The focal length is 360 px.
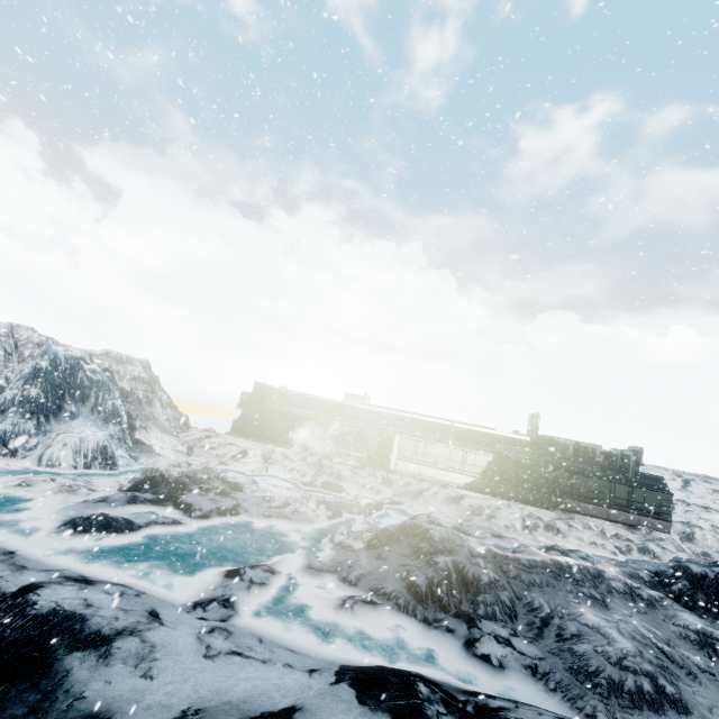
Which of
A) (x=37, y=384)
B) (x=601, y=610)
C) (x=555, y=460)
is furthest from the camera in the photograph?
(x=555, y=460)

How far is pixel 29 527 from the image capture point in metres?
10.2

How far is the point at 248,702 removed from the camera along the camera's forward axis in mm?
5332

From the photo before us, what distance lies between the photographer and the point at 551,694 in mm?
7426

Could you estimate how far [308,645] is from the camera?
756 centimetres

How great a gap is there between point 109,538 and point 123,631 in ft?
16.7

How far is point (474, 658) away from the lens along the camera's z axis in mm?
8070

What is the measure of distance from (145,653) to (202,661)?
931 mm

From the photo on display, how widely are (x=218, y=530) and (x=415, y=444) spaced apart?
1727 centimetres

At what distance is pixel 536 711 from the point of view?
5.73 m

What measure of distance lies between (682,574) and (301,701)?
15.9 meters

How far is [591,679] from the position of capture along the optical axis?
7547 millimetres

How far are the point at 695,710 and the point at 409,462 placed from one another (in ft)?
66.0

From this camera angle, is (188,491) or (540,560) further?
(188,491)

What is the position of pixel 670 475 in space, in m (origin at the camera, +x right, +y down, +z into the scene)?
(37.83, 14.16, 43.78)

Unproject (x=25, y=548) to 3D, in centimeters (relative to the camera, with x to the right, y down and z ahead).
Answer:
(-834, 472, 897)

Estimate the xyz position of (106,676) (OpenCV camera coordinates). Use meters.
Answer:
(-3.78, 4.74, 5.37)

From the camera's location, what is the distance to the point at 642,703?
23.4ft

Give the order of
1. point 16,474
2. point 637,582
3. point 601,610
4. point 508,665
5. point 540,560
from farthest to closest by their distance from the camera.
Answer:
point 16,474, point 637,582, point 540,560, point 601,610, point 508,665

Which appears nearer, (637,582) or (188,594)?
(188,594)

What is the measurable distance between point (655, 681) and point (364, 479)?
1747cm

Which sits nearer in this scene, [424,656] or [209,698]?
[209,698]

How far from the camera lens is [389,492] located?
23.2 meters
